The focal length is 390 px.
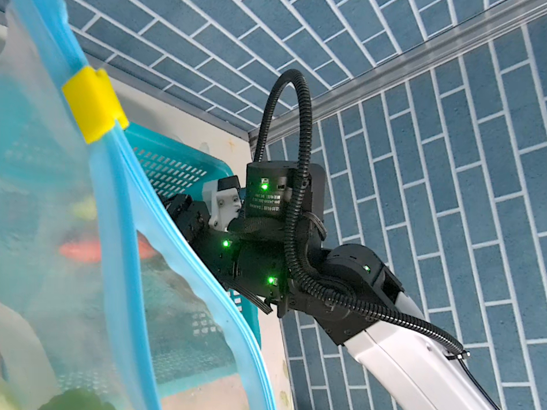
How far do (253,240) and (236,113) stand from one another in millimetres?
514

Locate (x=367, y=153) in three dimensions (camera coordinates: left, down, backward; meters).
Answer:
(-0.171, -0.084, -0.858)

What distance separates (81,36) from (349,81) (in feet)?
1.700

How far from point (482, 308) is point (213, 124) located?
56.3cm

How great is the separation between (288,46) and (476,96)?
33.3 centimetres

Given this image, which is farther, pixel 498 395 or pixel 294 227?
pixel 498 395

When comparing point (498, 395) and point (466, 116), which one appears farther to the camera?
point (466, 116)

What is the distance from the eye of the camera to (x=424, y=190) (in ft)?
2.649

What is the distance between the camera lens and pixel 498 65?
0.785m

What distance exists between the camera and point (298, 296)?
345 mm

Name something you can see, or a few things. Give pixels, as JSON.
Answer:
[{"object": "zipper", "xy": [120, 277]}, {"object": "yellow slider", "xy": [92, 104]}]

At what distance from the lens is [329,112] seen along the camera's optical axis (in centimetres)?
89.5

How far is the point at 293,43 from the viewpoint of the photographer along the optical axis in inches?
26.90

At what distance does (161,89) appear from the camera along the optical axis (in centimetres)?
66.4

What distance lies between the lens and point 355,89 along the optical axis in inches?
33.95

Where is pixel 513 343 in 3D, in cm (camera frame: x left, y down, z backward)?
(-38.1, 22.1, -71.9)

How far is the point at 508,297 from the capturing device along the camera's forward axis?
0.732 m
